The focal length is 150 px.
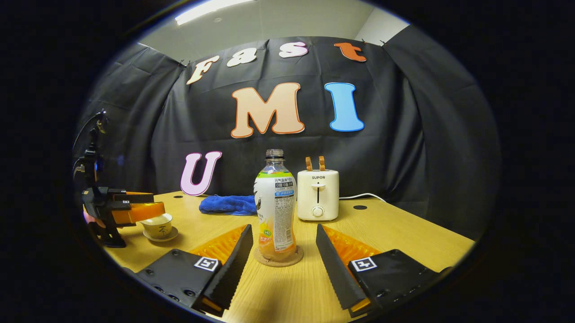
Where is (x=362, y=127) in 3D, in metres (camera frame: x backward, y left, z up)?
(-0.686, -0.411, 0.234)

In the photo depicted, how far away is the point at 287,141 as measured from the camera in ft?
2.461

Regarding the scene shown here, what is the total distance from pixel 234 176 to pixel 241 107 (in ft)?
1.525

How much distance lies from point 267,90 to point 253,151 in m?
0.423

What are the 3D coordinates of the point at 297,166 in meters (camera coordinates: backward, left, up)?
(-0.755, -0.050, -0.006)

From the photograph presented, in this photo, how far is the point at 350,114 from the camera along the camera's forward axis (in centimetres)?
69.3

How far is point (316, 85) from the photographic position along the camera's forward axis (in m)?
0.709

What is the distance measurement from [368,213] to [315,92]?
2.423 ft

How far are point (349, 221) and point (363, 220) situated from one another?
1.73 inches

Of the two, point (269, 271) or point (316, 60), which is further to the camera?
point (316, 60)

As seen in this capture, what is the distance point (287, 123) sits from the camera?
74.0 cm

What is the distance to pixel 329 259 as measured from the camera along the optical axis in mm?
89

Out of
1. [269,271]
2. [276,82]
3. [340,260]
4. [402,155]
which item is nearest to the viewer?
[340,260]

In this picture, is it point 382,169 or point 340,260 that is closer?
point 340,260

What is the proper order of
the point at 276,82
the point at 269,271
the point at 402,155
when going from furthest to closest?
the point at 276,82
the point at 402,155
the point at 269,271

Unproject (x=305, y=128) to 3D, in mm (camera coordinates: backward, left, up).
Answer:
(-740, -97, 225)

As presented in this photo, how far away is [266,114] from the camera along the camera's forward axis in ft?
2.427

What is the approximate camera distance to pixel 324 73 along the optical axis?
27.42 inches

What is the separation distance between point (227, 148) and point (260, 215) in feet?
2.387

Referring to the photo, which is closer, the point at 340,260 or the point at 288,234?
the point at 340,260

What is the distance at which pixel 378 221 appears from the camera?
13.67 inches

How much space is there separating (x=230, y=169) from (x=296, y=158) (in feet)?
1.313

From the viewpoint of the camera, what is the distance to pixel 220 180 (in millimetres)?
827
